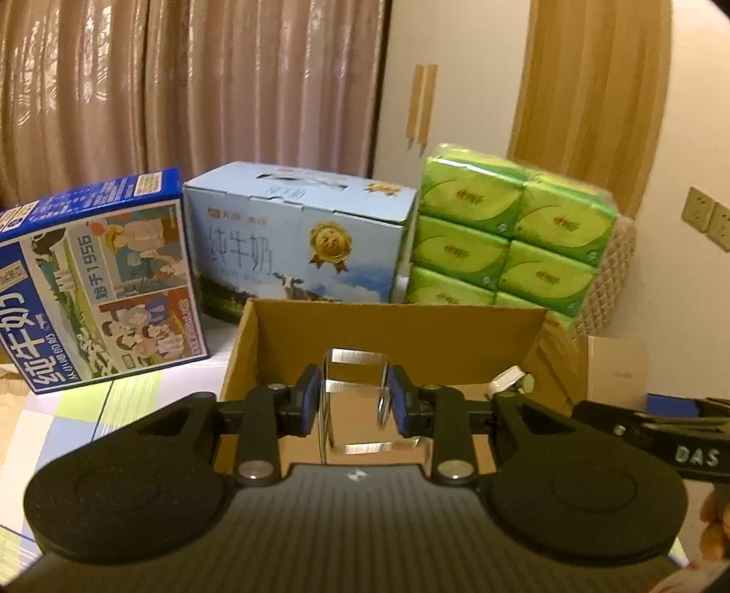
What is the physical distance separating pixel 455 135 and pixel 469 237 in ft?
1.230

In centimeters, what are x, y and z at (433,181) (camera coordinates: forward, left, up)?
(40.7, -9.7, 13.6)

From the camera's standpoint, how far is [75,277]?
0.255 metres

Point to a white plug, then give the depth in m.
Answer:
(509, 380), 0.367 m

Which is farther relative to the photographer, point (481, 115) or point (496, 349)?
point (481, 115)

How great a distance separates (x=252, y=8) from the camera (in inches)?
32.86

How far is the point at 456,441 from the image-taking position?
0.070 meters

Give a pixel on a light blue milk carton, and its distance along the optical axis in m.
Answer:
[301, 247], 0.358 m

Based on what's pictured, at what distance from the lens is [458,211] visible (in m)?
0.413

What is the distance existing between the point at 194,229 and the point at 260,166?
125 millimetres

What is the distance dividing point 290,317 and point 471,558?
296 millimetres

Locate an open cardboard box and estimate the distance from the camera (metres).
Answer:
(397, 322), 0.335 metres

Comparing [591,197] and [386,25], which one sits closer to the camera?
[591,197]

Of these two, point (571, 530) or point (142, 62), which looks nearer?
point (571, 530)

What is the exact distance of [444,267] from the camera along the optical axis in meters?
0.462

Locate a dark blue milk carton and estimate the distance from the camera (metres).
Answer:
(96, 283), 0.272 metres

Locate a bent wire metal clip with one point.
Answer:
[356, 402]

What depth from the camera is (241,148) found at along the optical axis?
1141mm

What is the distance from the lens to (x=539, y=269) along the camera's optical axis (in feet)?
1.316

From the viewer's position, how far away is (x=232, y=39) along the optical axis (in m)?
0.914

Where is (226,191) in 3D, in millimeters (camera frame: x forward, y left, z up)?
(349, 144, 108)
